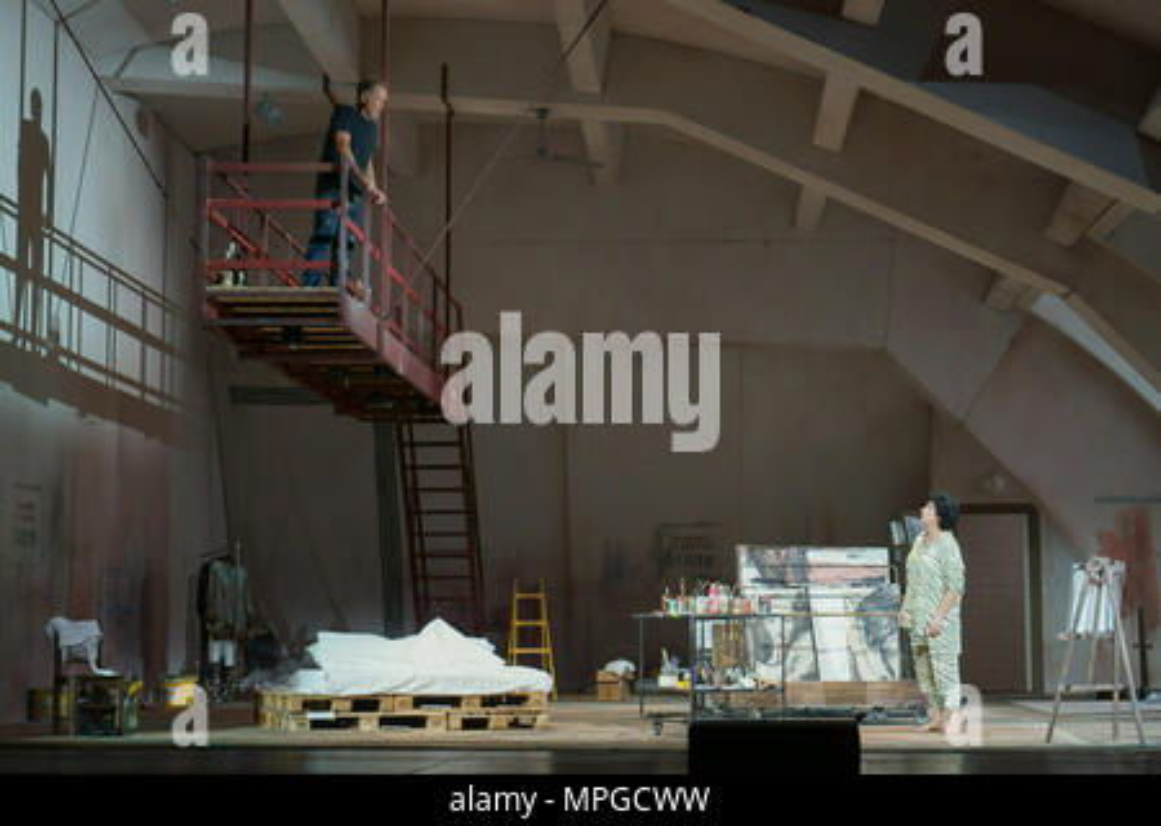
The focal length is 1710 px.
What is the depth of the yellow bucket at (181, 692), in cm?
1564.1
